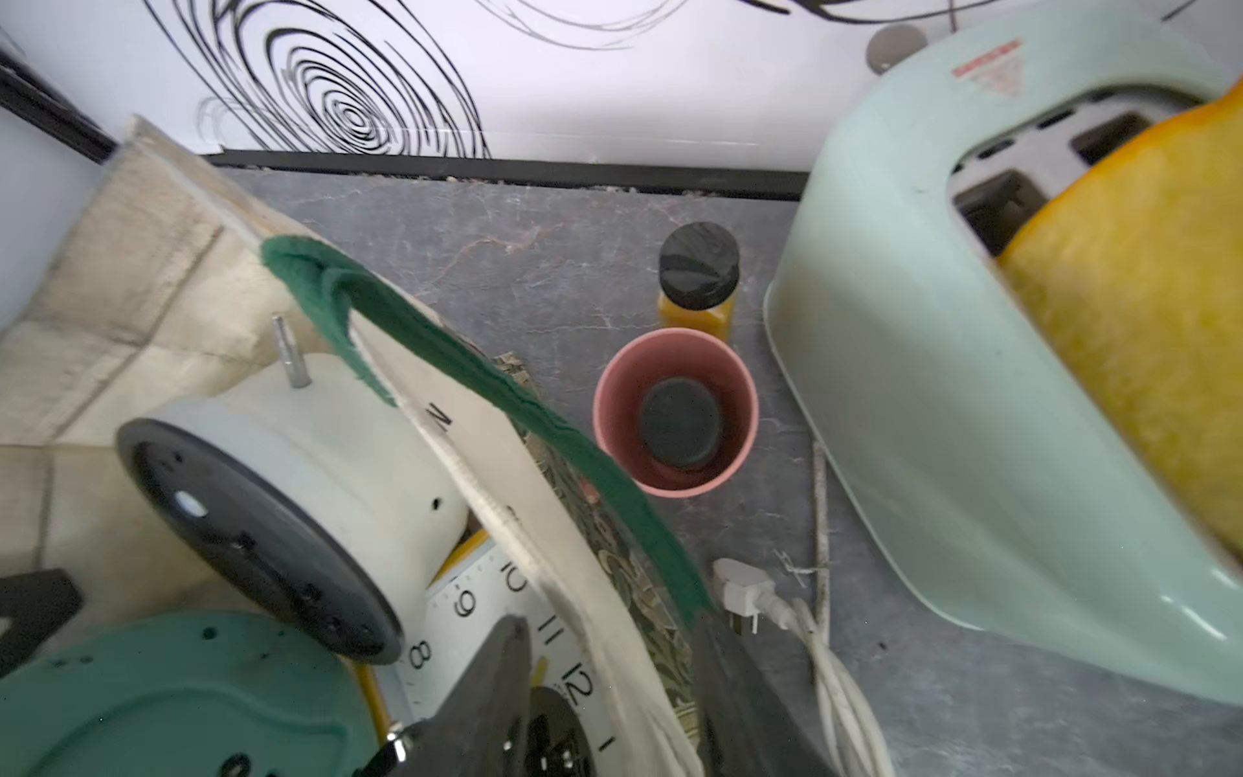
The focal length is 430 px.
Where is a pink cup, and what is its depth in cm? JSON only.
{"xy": [676, 416], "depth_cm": 20.4}
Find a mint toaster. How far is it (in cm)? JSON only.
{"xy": [942, 350], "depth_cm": 14.7}
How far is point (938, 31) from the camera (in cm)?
25.6
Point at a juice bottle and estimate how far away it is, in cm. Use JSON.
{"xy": [696, 282], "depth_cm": 22.4}
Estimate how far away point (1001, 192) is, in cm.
15.9
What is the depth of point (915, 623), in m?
0.253
